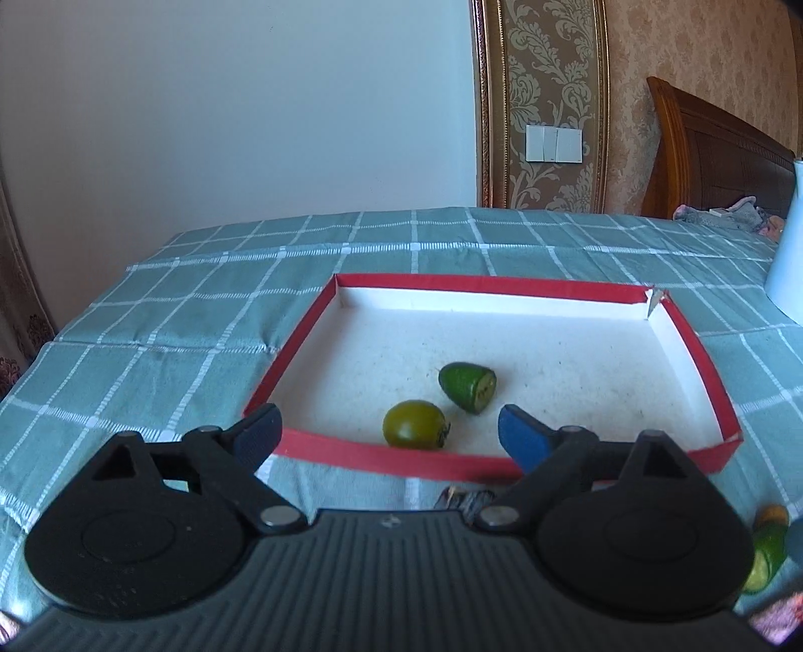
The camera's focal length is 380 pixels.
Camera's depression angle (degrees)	34
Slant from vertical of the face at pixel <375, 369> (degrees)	88
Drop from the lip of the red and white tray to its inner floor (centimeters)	3.1
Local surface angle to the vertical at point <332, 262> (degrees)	90
